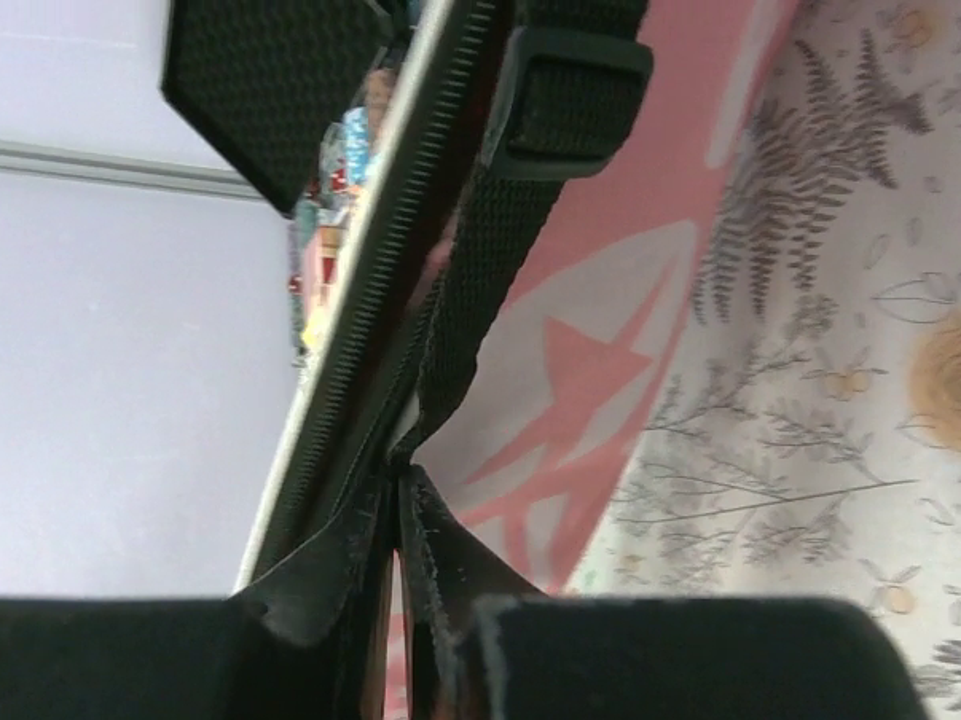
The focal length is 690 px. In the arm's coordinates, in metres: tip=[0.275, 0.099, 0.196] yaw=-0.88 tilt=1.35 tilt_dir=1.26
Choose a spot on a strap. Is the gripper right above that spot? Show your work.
Strap: pixel (579, 62)
Going straight down, the gripper lands at: (943, 464)
Error right in the picture ≈ 0.060 m (as if seen from straight overhead; perspective puts the point's pixel left of the landing spot)
Error up in the picture ≈ 0.062 m
Picture right, in the arm's axes = (cos(yaw), sin(yaw)) = (cos(-0.88), sin(-0.88)) = (0.637, -0.771)
Picture up, in the arm's axes = (-sin(yaw), cos(yaw)) = (0.771, 0.637)
Move = error right · picture right + error up · picture up = 0.060 · (0.637, -0.771) + 0.062 · (0.771, 0.637) = (0.086, -0.007) m
Target = tip + move = (0.275, 0.099) + (0.086, -0.007) = (0.361, 0.092) m
Length of the move = √(0.086² + (-0.007)²) = 0.086 m
Lined up (within 0.02 m)? 0.086 ≥ 0.02, so no
